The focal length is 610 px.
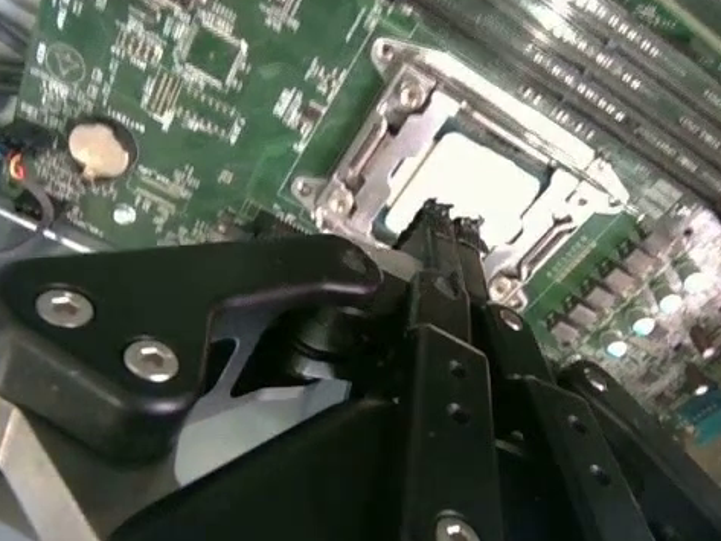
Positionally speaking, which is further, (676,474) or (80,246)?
(80,246)

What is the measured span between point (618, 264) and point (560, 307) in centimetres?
2.9

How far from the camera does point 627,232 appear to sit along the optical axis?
21.4 cm

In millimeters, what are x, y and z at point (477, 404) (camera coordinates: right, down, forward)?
(17, 19, 86)

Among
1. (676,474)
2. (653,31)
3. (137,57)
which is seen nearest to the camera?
(676,474)

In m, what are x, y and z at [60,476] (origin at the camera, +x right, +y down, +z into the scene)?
(-0.032, 0.022, 0.066)

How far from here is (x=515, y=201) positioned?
0.20m

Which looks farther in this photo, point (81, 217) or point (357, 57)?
point (81, 217)

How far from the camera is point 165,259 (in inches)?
3.49

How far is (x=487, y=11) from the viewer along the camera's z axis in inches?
6.83

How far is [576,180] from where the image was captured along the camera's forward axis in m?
0.20

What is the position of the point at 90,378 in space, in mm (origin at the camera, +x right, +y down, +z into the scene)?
(-29, 12, 67)

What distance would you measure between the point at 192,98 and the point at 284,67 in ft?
0.11

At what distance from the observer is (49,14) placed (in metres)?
0.19

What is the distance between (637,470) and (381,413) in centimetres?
4.7

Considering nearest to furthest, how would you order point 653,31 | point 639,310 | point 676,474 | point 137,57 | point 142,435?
point 142,435 → point 676,474 → point 653,31 → point 137,57 → point 639,310

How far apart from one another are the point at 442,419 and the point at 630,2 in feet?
0.48

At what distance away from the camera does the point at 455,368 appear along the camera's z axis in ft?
0.30

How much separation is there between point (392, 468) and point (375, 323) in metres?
0.04

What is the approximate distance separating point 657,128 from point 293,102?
0.12 m

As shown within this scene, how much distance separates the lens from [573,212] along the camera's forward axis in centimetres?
20.6

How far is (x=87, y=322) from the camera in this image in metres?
0.07

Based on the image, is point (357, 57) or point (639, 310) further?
point (639, 310)
